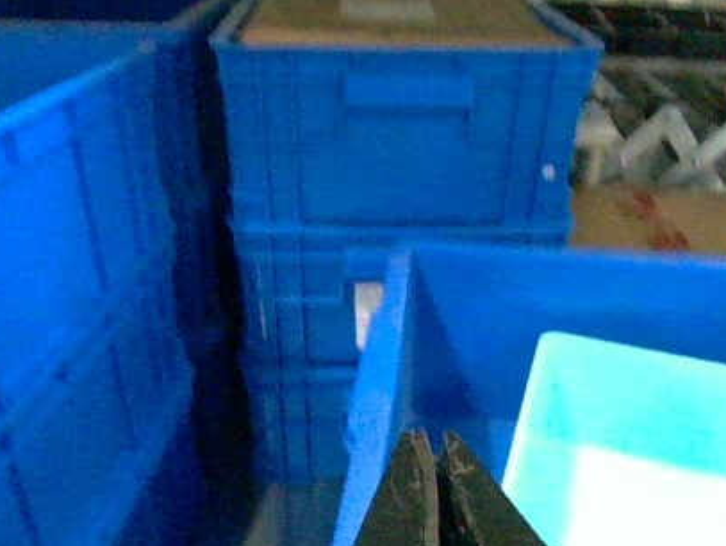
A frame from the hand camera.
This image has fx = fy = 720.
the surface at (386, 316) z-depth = 48 cm
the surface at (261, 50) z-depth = 58 cm
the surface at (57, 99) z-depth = 44 cm
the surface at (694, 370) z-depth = 55 cm
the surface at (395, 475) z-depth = 9 cm
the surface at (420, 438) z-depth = 10 cm
